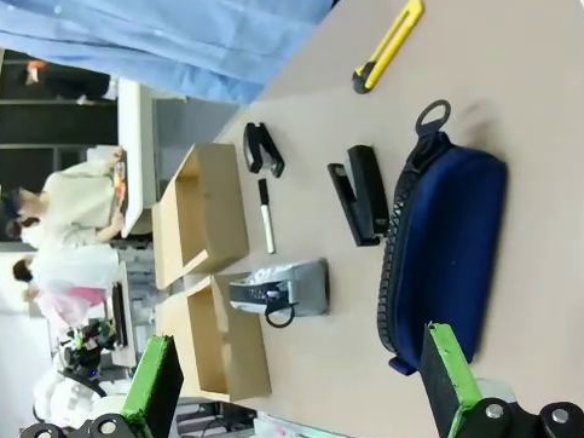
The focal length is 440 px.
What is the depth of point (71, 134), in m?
5.865
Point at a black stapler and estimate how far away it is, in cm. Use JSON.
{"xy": [365, 208], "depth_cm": 50.7}
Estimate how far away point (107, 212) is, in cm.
242.5
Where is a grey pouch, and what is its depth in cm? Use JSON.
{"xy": [282, 292], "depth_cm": 58.9}
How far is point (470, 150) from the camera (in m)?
0.349
